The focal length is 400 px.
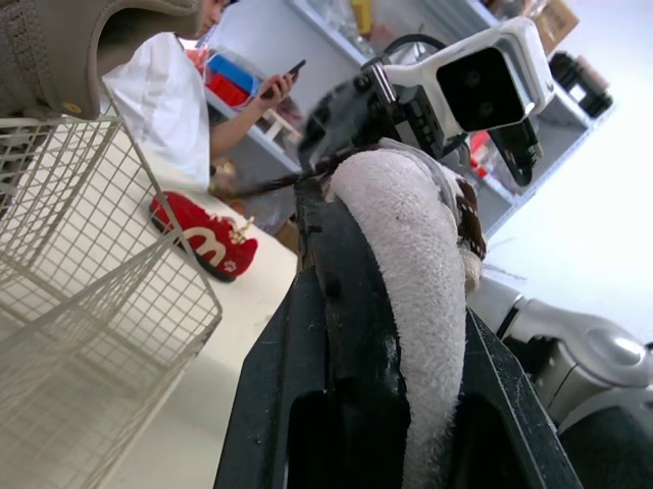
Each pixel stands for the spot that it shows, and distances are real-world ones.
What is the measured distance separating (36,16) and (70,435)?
0.856 ft

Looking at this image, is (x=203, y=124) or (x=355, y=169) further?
(x=203, y=124)

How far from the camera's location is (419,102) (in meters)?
0.20

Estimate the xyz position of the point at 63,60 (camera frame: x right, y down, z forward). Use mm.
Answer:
(-120, -84, 180)

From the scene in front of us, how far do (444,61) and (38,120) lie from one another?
0.679 ft

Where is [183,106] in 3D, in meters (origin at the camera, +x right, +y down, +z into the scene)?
(-0.369, -0.356, 1.020)

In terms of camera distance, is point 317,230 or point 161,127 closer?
point 317,230

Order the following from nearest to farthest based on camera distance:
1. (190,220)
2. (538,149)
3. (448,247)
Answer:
1. (448,247)
2. (538,149)
3. (190,220)

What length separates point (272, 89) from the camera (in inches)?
43.21

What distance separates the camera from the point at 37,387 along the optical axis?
11.23 inches

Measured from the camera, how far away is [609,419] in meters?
0.24

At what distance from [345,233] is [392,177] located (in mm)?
13

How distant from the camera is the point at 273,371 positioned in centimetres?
6.1

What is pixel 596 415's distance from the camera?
0.823ft

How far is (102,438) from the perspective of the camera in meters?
0.29

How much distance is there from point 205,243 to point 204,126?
0.72 m

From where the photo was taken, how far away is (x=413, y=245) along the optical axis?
6.3cm

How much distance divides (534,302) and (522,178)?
0.13 metres

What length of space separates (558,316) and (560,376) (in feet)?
0.16

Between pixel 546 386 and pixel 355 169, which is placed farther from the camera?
pixel 546 386

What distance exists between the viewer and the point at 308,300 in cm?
6.9

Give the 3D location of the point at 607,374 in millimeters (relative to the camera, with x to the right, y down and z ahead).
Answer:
(184, 85, 261)

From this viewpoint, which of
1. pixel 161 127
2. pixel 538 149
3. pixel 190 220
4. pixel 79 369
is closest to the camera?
pixel 538 149
